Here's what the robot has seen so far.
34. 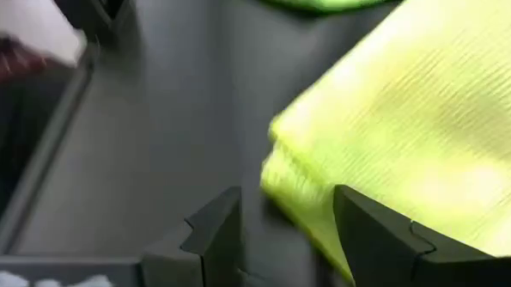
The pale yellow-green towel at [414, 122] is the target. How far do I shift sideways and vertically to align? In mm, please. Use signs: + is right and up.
+55, +24

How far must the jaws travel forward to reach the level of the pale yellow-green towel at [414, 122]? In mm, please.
19

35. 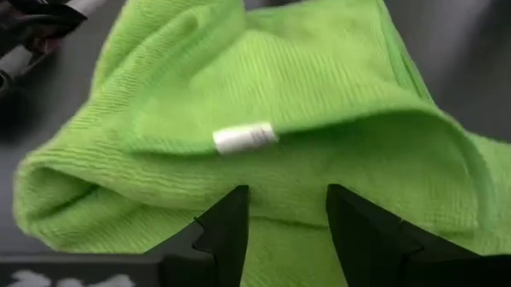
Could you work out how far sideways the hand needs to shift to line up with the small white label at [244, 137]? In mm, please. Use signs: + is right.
-16

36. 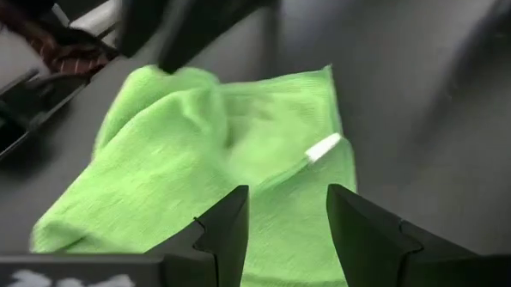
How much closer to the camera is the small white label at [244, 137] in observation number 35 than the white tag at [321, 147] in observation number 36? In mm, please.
106

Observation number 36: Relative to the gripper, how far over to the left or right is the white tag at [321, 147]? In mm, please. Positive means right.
+34

